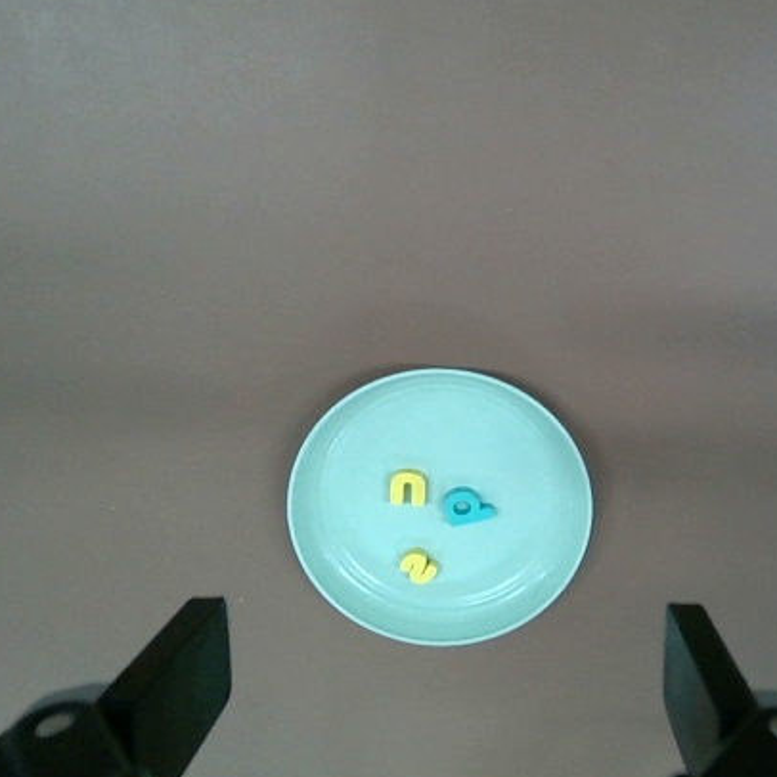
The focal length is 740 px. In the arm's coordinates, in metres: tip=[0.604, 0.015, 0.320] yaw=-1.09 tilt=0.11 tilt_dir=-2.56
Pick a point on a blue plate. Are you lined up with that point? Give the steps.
Blue plate: at (462, 567)
Spot straight below the gripper: (475, 332)
Offset right in the image ≈ -0.011 m
Offset up in the image ≈ -0.167 m
Image right, in the arm's axes = (cos(yaw), sin(yaw)) = (cos(-1.09), sin(-1.09)) = (0.462, -0.887)
Image up, in the arm's axes = (-sin(yaw), cos(yaw)) = (0.887, 0.462)
Move = offset right × image right + offset up × image up = -0.011 × (0.462, -0.887) + (-0.167) × (0.887, 0.462) = (-0.153, -0.067) m
Goal = tip + move = (0.604, 0.015) + (-0.153, -0.067) = (0.451, -0.052) m
Length of the move = √((-0.153)² + (-0.067)²) = 0.167 m
Lined up (within 0.02 m)? 0.167 ≥ 0.02, so no
